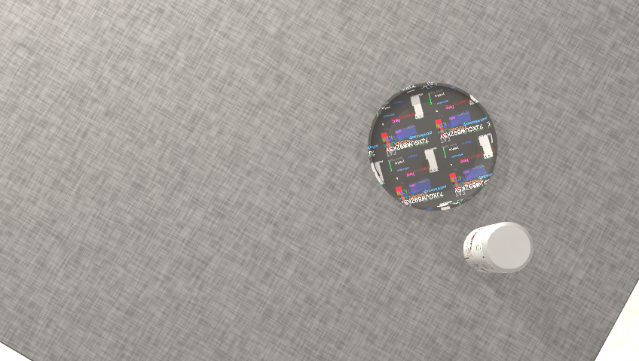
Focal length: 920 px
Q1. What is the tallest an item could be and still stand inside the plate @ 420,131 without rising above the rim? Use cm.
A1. 1.1

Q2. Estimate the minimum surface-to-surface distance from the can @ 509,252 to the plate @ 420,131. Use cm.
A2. 3.3

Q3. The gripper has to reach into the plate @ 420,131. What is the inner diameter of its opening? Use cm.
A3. 14.6

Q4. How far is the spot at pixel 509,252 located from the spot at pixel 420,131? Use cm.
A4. 20.9

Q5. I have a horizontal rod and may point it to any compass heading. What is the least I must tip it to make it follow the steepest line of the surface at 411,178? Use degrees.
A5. 0

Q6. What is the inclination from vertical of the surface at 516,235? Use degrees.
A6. 90

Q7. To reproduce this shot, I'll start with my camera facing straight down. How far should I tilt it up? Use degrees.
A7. 5

